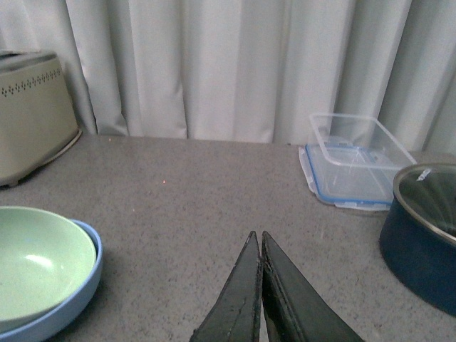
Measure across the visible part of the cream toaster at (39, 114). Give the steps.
Real span ≈ 21.3 cm
Opposite edges: (39, 51), (39, 166)
Apparent span = 166 - 51 = 115 px
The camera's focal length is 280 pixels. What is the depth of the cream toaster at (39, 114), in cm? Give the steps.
Depth = focal length × real span / apparent span = 280 × 21.3 / 115 = 51.9 cm
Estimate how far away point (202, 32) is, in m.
0.531
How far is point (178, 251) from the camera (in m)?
0.358
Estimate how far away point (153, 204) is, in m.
0.444
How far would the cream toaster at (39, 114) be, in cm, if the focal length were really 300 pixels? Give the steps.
Depth = focal length × real span / apparent span = 300 × 21.3 / 115 = 55.6 cm
